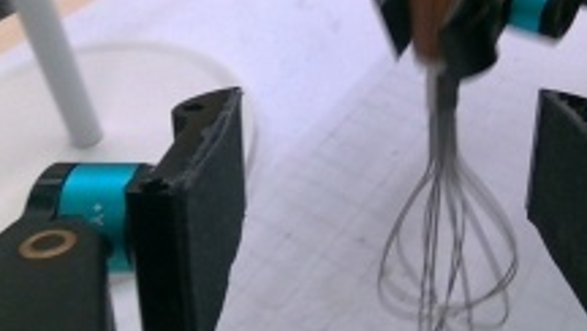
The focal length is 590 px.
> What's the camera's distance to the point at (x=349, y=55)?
435 millimetres.
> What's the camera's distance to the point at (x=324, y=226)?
333 millimetres.
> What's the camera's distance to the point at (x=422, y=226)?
330 millimetres.
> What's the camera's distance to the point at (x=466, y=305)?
296 millimetres.
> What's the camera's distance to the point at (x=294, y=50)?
443 millimetres.
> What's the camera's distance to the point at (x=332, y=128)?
384 millimetres.
